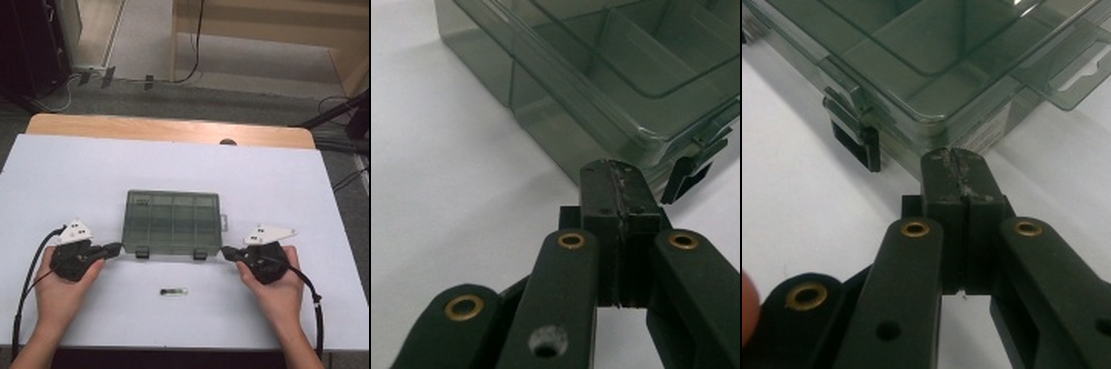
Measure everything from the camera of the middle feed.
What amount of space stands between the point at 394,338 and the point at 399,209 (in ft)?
0.138

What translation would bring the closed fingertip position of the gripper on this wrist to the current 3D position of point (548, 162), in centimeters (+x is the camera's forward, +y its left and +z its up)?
(2.9, 1.9, 1.6)

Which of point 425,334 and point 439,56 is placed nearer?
point 425,334

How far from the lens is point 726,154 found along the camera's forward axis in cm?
16.4

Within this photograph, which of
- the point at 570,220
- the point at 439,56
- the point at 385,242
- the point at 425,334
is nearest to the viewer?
the point at 425,334

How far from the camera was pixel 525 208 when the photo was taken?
0.416 feet

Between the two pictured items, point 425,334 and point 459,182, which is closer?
point 425,334

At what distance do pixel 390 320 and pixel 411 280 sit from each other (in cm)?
1.2

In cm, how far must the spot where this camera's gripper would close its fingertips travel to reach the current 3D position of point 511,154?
4.8

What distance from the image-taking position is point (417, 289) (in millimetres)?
104

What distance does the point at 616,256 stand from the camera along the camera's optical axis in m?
0.076

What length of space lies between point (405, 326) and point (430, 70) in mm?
114

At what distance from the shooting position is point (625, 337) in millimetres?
107

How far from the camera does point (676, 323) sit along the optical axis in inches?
2.57

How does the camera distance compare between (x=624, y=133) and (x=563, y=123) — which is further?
(x=563, y=123)

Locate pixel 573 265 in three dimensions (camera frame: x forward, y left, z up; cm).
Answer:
(6.4, -0.3, -1.6)

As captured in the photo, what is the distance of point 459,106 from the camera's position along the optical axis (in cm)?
14.9

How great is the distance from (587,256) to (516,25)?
0.088m

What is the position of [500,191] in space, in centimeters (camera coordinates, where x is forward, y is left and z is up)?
(12.9, 2.1, -0.3)

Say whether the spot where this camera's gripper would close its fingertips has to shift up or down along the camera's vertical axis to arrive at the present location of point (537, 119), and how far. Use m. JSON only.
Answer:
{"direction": "up", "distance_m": 0.033}

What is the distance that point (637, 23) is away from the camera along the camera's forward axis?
0.161m

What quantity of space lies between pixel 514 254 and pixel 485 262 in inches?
0.40

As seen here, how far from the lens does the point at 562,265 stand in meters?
0.064

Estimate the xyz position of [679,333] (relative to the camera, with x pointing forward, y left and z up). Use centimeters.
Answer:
(6.4, -2.4, -2.9)

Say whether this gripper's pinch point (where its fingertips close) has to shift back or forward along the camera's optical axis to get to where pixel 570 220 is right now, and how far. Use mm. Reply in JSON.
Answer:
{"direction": "back", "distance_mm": 25}

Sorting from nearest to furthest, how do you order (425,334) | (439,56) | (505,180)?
(425,334) → (505,180) → (439,56)

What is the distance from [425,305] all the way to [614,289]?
0.060 meters
